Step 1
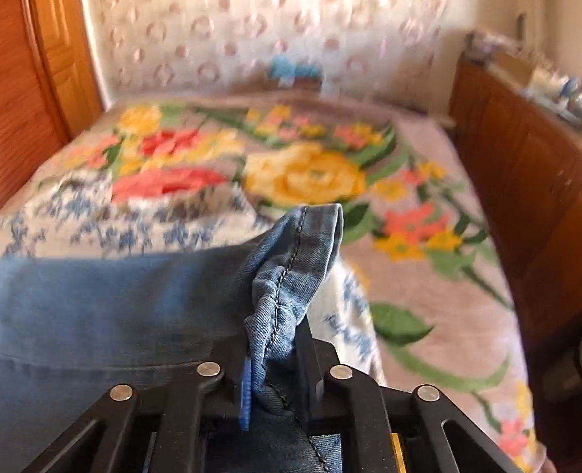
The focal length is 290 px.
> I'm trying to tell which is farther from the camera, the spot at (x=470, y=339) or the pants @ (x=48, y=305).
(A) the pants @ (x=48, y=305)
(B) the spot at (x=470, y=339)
B
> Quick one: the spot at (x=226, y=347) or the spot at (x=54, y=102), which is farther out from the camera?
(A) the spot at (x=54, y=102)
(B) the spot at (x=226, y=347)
A
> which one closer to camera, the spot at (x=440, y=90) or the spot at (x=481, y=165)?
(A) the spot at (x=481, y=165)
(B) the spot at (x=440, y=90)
A
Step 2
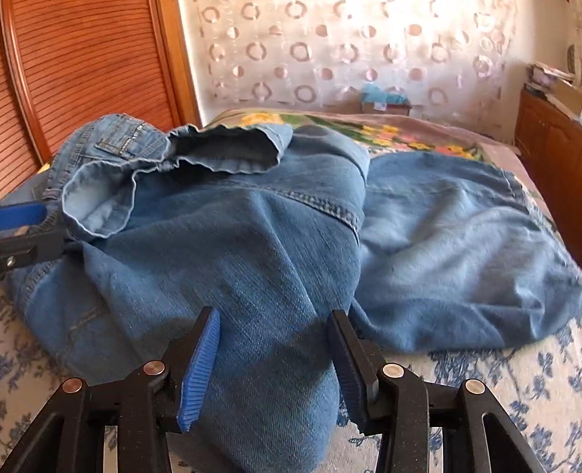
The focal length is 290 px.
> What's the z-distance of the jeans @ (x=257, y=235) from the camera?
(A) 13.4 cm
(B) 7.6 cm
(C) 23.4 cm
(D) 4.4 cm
A
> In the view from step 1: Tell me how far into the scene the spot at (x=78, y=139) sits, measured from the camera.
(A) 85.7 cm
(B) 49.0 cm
A
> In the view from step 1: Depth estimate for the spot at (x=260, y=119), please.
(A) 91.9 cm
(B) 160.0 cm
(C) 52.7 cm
A
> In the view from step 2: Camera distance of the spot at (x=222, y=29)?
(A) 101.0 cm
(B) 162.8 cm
B
